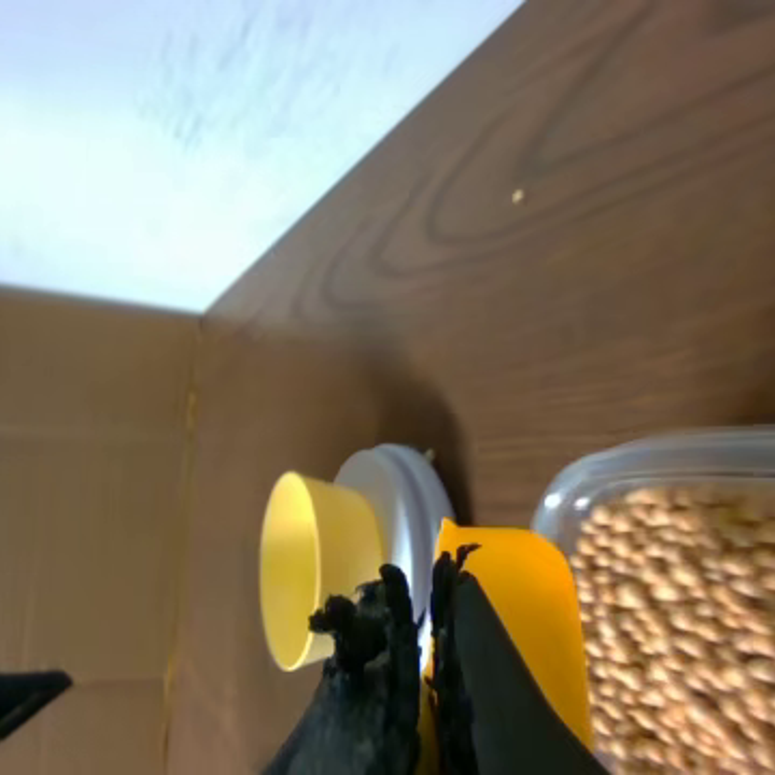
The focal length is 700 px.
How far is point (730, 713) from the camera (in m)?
0.193
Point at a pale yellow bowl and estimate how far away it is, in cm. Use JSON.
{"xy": [319, 530], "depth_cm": 39.3}
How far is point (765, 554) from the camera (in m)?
0.191
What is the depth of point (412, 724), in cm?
6.3
